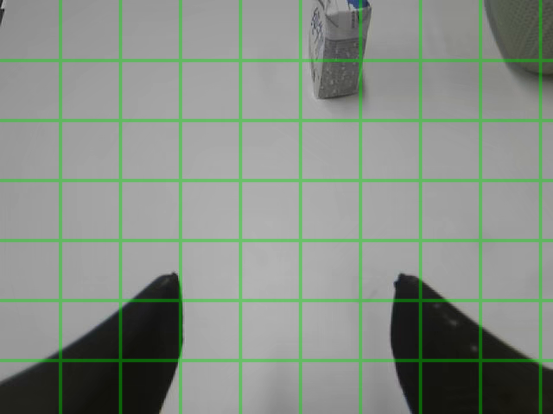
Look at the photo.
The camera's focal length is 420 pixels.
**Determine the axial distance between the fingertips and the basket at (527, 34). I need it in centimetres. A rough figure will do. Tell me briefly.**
Around 30 centimetres to go.

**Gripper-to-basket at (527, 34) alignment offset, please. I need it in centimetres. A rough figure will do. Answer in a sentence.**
Slide 22 centimetres to the right and 7 centimetres up.

